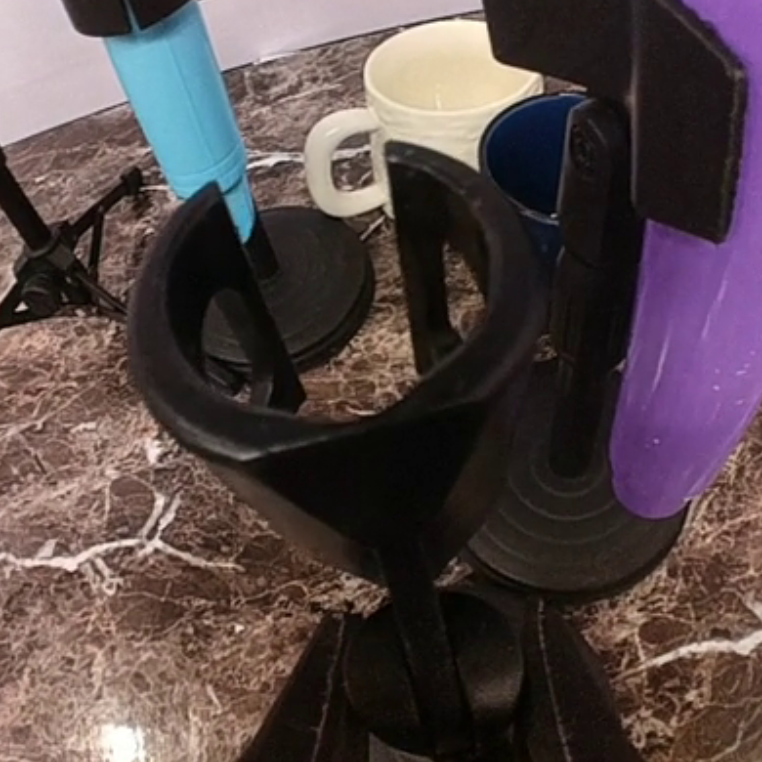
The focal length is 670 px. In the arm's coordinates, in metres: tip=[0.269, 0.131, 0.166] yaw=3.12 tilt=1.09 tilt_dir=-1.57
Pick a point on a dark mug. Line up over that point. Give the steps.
Dark mug: at (522, 141)
Where the gripper would land: (439, 640)
Error right in the picture ≈ 0.034 m
Error up in the picture ≈ 0.229 m
Picture right, in the arm's axes = (cos(yaw), sin(yaw)) = (cos(3.12), sin(3.12)) = (-1.000, 0.022)
Picture up, in the arm's axes = (-sin(yaw), cos(yaw)) = (-0.022, -1.000)
Move = error right · picture right + error up · picture up = 0.034 · (-1.000, 0.022) + 0.229 · (-0.022, -1.000) = (-0.039, -0.228) m
New position = tip + move = (0.269, 0.131) + (-0.039, -0.228) = (0.230, -0.097) m
Distance to move = √((-0.039)² + (-0.228)²) = 0.231 m
Already lined up (within 0.02 m)? 0.231 ≥ 0.02, so no
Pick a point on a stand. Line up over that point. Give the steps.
Stand: at (57, 284)
Where the gripper would land: (439, 640)
Error right in the picture ≈ -0.203 m
Error up in the picture ≈ 0.177 m
Picture right, in the arm's axes = (cos(yaw), sin(yaw)) = (cos(3.12), sin(3.12)) = (-1.000, 0.022)
Picture up, in the arm's axes = (-sin(yaw), cos(yaw)) = (-0.022, -1.000)
Move = error right · picture right + error up · picture up = -0.203 · (-1.000, 0.022) + 0.177 · (-0.022, -1.000) = (0.199, -0.181) m
New position = tip + move = (0.269, 0.131) + (0.199, -0.181) = (0.468, -0.050) m
Distance to move = √(0.199² + (-0.181)²) = 0.269 m
Already lined up (within 0.02 m)? 0.269 ≥ 0.02, so no
